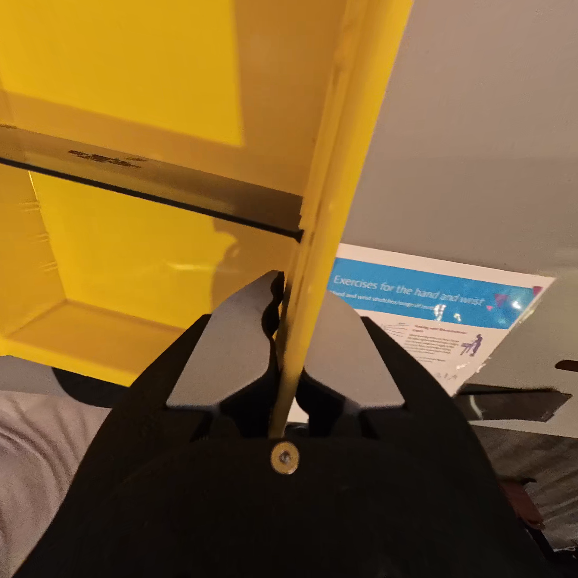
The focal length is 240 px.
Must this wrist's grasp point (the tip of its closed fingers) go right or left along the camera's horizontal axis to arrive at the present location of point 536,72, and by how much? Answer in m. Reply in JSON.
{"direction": "right", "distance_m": 0.151}

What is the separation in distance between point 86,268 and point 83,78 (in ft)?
0.405

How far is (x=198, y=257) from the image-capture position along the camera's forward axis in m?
0.176

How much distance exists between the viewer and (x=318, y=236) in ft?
0.203

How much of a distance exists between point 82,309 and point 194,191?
0.168m

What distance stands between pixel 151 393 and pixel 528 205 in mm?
272

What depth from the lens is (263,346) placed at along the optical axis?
0.083 meters

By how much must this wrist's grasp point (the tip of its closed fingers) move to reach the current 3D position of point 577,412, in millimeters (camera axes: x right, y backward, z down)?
(485, -261, 214)

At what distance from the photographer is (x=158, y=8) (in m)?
0.113

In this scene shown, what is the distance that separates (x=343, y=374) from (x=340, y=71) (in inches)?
3.62

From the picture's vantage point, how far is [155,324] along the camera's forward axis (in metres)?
0.208

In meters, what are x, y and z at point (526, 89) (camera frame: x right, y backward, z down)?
(0.147, -0.150, -0.124)

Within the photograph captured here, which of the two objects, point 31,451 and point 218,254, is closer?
point 218,254

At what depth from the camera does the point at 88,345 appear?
0.183 meters

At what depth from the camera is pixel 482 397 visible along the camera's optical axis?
37.4cm

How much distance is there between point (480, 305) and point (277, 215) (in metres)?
0.242

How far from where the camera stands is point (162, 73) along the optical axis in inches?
4.97

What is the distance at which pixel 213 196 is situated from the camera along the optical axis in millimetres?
112

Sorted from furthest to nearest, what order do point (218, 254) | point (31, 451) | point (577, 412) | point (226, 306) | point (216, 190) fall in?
1. point (577, 412)
2. point (31, 451)
3. point (218, 254)
4. point (216, 190)
5. point (226, 306)

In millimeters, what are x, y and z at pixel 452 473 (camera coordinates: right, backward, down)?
(35, -51, 39)

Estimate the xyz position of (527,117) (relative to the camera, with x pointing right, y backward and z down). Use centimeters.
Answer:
(15.6, -15.8, -11.2)

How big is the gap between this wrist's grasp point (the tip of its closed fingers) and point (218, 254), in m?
0.059

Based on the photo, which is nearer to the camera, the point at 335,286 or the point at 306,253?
the point at 306,253

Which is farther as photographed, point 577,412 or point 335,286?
point 577,412

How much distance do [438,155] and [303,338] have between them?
0.176m

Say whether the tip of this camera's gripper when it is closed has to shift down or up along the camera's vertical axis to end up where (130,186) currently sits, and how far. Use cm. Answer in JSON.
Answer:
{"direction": "up", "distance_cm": 3.8}

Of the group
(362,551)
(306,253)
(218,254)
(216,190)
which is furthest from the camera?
(218,254)
